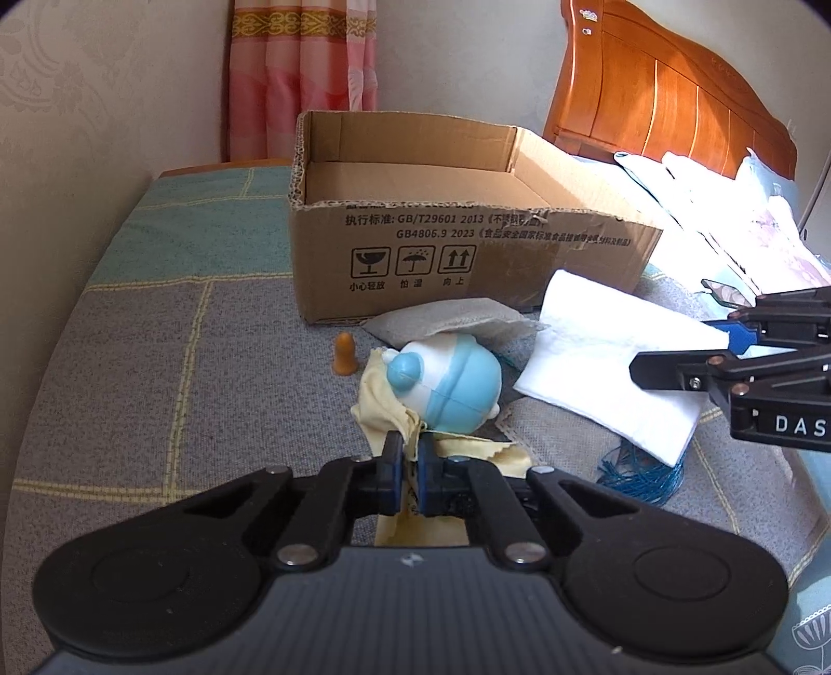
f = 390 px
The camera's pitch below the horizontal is 45°.
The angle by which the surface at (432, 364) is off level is 26°.
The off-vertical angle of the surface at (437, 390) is 45°.
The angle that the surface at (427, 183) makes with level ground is 1°.
